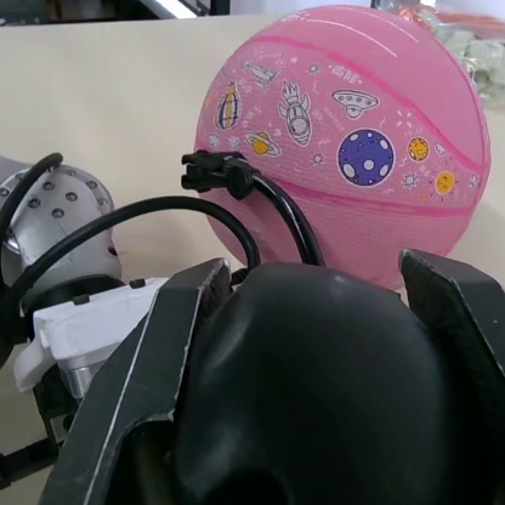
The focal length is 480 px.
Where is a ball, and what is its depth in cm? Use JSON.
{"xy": [347, 154], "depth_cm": 21.5}
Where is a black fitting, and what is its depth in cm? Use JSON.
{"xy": [217, 172], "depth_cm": 20.5}
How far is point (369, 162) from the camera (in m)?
0.215
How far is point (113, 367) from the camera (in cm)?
6.4
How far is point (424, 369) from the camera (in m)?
0.063
